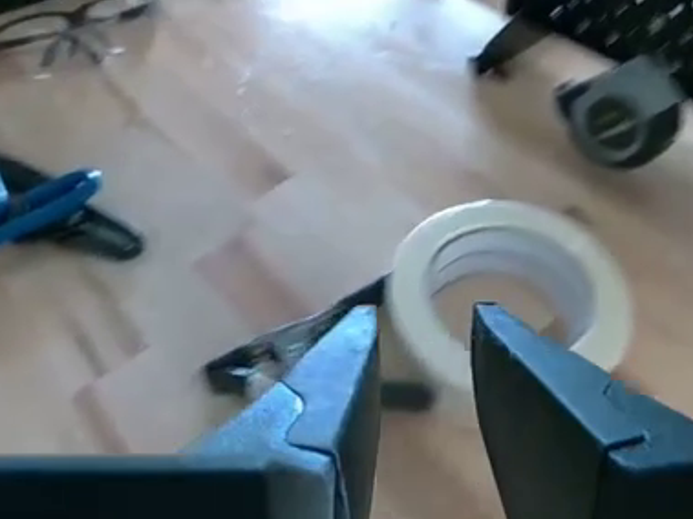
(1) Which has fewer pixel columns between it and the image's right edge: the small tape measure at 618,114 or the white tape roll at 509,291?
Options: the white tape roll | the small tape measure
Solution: the small tape measure
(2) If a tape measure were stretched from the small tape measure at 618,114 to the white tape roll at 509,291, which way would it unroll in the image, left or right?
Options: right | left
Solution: left
